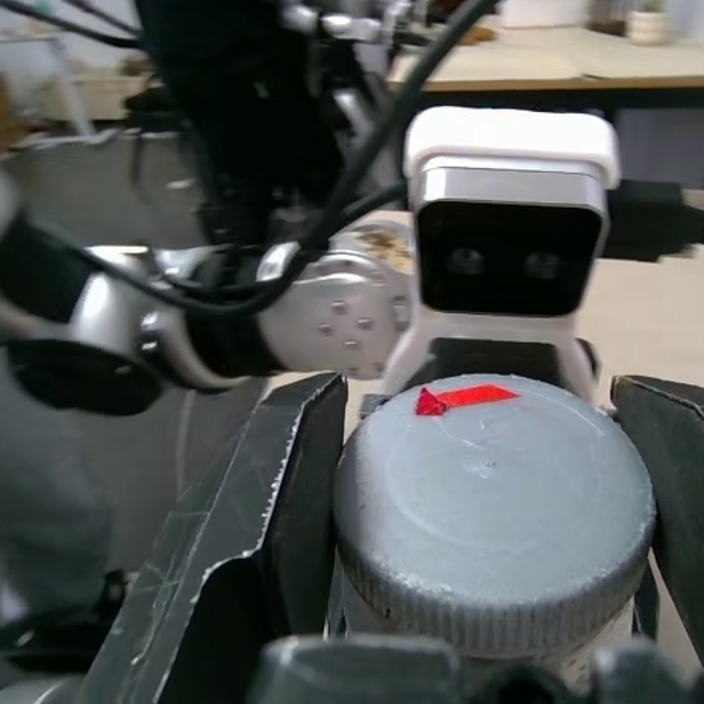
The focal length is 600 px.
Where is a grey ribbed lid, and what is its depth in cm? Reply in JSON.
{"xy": [489, 507], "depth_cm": 8.0}
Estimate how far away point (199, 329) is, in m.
0.263
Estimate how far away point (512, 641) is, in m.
0.069
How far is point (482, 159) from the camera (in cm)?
12.9
